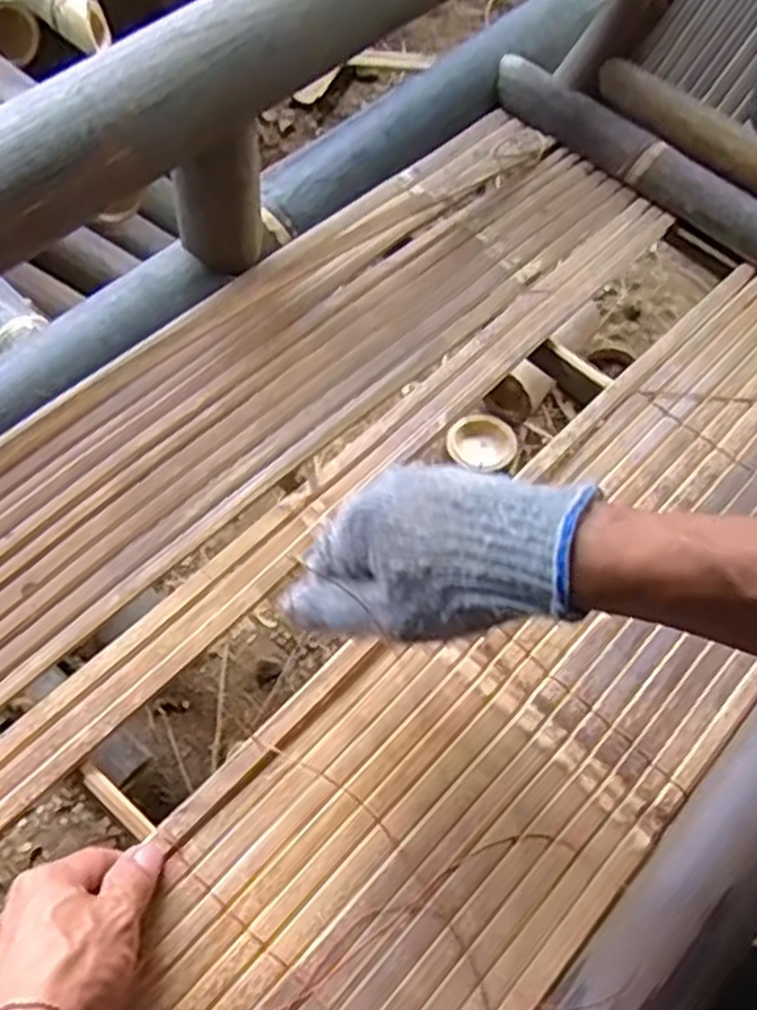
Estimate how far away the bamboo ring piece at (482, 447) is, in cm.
97.6
